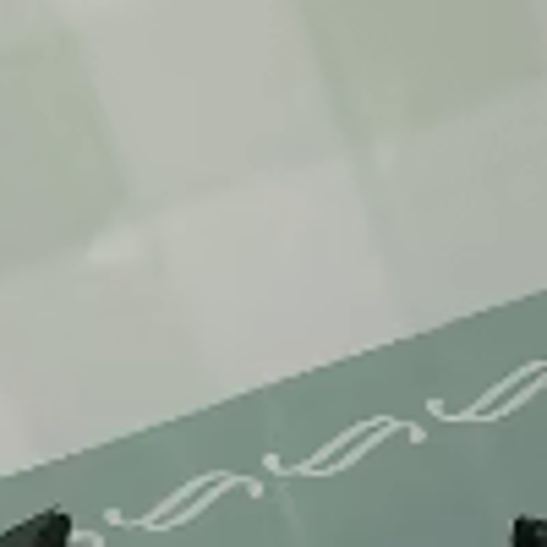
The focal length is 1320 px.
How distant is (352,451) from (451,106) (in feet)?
0.236

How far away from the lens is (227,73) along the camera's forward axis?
0.242 m

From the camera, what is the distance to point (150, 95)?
24.3 centimetres

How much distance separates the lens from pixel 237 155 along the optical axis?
0.246 m

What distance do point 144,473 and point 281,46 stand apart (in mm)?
90

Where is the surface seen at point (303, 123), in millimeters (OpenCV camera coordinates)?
(6, -28, 245)

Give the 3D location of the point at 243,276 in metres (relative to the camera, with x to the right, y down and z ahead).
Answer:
(-0.006, 0.001, 0.253)

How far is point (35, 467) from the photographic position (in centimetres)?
26.5

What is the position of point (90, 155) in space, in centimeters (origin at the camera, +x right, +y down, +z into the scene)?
(-3.4, -2.2, 24.6)

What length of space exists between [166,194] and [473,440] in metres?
0.079

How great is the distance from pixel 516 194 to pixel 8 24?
98mm

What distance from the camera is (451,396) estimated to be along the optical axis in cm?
26.1

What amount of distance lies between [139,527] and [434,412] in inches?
2.57

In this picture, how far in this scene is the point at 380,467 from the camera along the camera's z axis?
266mm

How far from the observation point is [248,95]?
243 millimetres

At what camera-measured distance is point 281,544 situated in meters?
0.271

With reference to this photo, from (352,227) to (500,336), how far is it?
37mm

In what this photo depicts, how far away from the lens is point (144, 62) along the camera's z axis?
24.1cm
